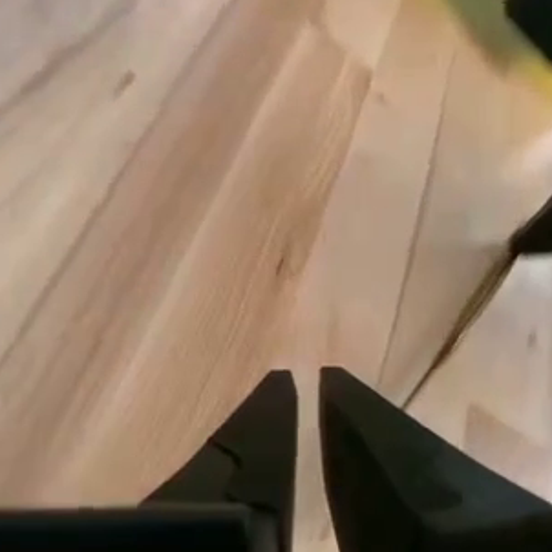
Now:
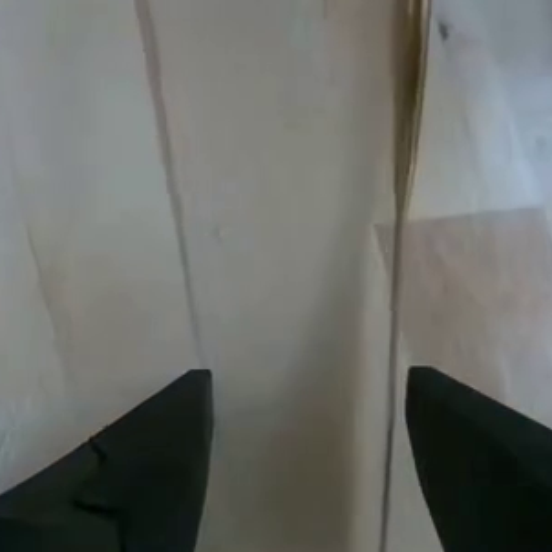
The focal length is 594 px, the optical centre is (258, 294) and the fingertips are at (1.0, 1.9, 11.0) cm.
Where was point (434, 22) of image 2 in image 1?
[527, 327]
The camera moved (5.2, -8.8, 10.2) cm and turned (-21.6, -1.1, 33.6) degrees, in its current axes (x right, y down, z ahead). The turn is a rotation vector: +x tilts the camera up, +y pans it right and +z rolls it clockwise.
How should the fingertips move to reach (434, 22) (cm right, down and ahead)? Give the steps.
In image 1: (527, 327)
Lens distortion: small
Corrected for the turn = (527, 327) rotated by (21.6, 1.1, -33.6) degrees = (470, -73)
Shift in y = -73 - 22 = -95 px
Pixels from centre = -73 - 294 = -367 px
Depth = (focal length * move down - pixels from centre * move ahead) / shift = (594 * (-8.8) - (-367) * 10.2) / (-95) = (-5227.2 - (-3743.4)) / (-95) = -1483.8 / (-95) = 15.6 cm
Right of the camera = (x - centre x) * depth / focal length = (434 - 258) * 15.6 / 594 = 4.6 cm
Down from the camera = (y - centre y) * depth / focal length = (22 - 294) * 15.6 / 594 = -7.1 cm
Offset = (right, down, depth) - fingertips = (4.6, -7.1, 15.6) - (1.0, 1.9, 11.0) = (3.6, -9.0, 4.6) cm
Between the fingers? no
